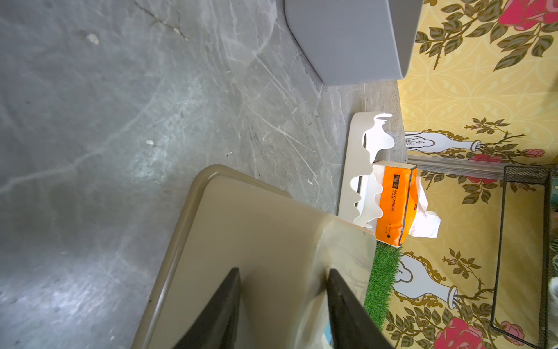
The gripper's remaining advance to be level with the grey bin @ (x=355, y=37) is 0.131 m.
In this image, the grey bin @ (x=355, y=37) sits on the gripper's right.
